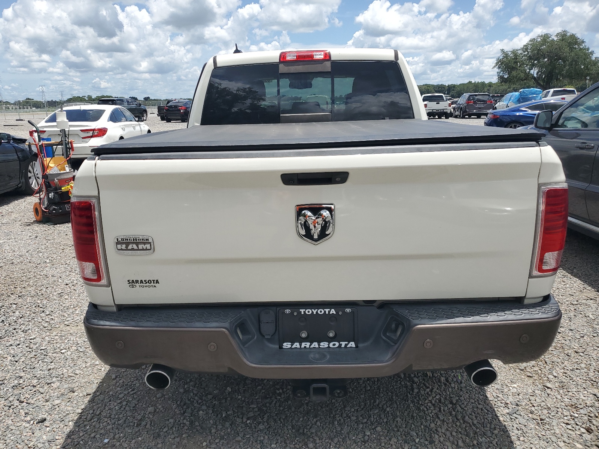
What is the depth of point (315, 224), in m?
1.712
